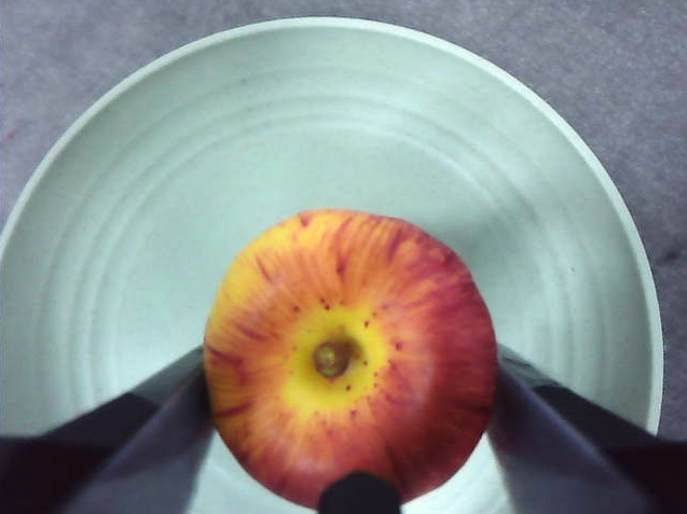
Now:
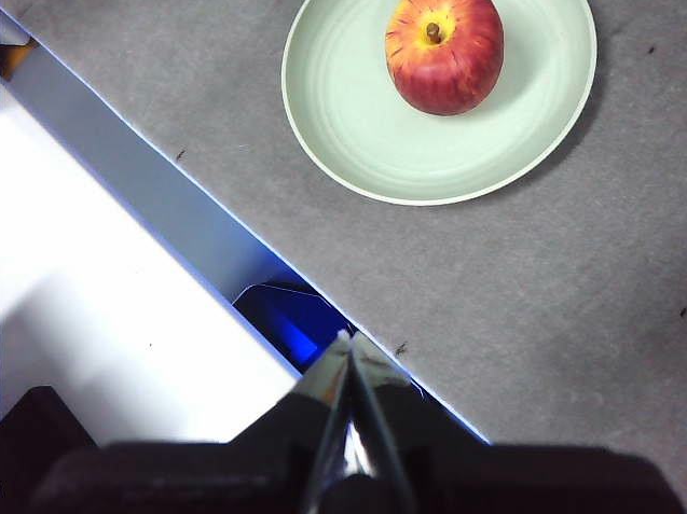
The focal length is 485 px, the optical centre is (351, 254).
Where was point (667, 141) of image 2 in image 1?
out of view
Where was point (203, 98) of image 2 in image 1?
out of view
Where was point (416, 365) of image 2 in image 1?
out of view
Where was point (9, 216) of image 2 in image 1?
out of view
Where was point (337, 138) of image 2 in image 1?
hidden
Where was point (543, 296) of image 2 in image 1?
out of view
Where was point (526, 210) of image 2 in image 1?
out of view
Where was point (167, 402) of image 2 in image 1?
out of view
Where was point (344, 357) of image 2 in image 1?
on the gripper
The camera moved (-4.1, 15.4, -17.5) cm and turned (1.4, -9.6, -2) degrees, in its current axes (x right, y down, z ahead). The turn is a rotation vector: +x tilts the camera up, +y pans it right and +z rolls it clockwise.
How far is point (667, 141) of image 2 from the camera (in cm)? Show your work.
In image 1: out of view, so can't triangulate
Estimated depth ≈ 29.9 cm
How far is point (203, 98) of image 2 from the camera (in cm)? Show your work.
In image 1: out of view, so can't triangulate
Estimated depth ≈ 37.8 cm
